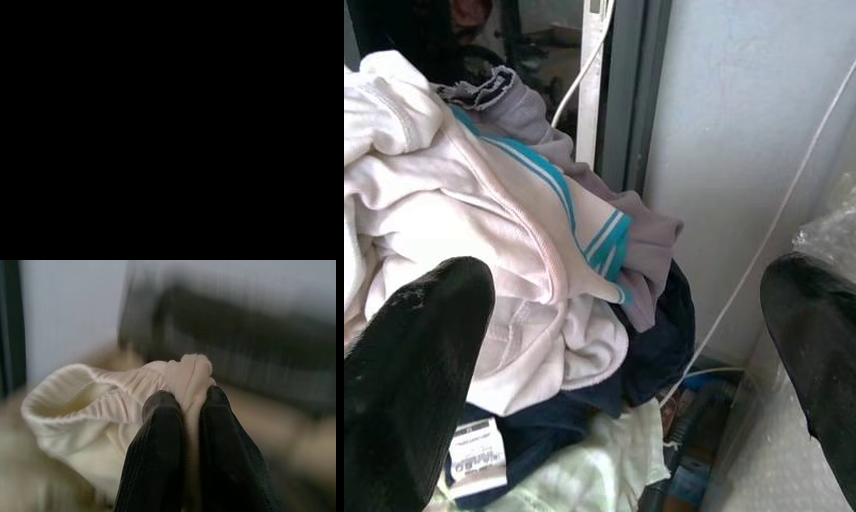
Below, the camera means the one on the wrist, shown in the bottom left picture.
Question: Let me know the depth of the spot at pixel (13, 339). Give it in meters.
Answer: 0.605 meters

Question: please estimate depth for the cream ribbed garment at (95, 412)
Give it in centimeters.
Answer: 10.4 centimeters

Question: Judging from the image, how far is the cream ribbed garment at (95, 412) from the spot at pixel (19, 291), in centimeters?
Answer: 63.3 centimeters

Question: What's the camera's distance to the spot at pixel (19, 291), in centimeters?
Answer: 56.0 centimeters

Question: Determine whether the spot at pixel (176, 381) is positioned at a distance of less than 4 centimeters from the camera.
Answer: no

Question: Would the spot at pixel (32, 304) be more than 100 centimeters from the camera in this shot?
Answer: no

